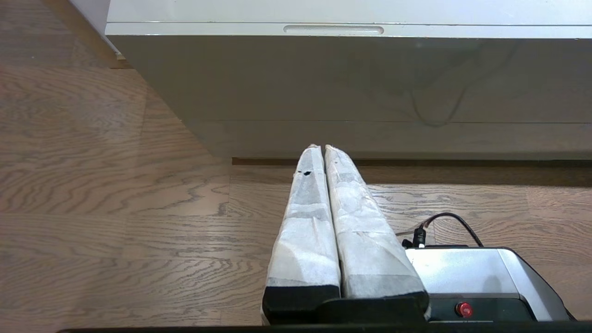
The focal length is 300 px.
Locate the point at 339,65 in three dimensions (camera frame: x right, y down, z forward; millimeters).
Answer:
(63, -148, 422)

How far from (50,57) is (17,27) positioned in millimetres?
192

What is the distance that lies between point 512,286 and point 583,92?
39.4 cm

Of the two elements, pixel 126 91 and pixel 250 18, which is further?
pixel 126 91

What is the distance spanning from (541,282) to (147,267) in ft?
3.235

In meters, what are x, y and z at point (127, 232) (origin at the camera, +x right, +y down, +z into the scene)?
(-0.503, 0.187, 0.902)

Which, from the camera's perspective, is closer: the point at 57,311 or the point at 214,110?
the point at 214,110

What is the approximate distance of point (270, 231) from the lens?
896mm

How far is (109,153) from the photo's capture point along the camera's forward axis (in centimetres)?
96.8

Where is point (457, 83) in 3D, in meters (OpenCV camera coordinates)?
(0.251, -0.135, 0.461)

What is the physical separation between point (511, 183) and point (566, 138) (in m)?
0.271

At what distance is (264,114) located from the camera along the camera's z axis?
0.580 m

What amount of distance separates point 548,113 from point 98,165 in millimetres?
1181

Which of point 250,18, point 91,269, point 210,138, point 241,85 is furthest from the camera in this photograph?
point 91,269

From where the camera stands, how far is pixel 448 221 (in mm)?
904

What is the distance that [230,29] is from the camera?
36.4 centimetres

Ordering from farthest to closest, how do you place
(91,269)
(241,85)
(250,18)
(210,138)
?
(91,269) > (210,138) > (241,85) > (250,18)

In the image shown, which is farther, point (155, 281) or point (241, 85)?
point (155, 281)

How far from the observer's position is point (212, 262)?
2.878ft

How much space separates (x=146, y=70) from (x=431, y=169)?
0.836m

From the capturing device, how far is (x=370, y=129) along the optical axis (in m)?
0.655

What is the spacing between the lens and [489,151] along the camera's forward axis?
0.792 m

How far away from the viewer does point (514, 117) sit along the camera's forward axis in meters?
0.583
